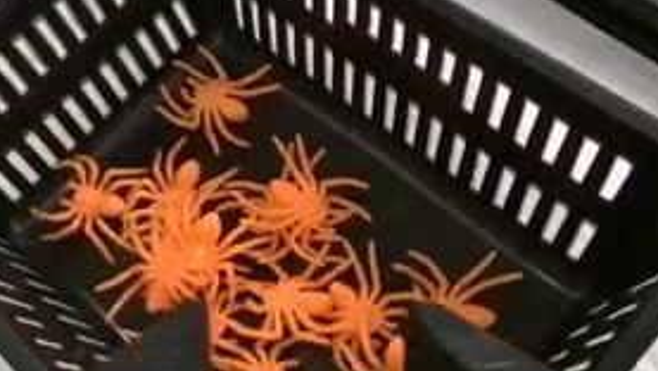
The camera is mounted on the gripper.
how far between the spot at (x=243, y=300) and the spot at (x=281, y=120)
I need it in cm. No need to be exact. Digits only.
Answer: 5
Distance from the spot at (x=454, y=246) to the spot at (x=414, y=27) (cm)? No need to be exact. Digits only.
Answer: 5
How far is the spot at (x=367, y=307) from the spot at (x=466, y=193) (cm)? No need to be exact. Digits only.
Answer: 4
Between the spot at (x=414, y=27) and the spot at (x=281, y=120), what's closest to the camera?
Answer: spot at (x=414, y=27)
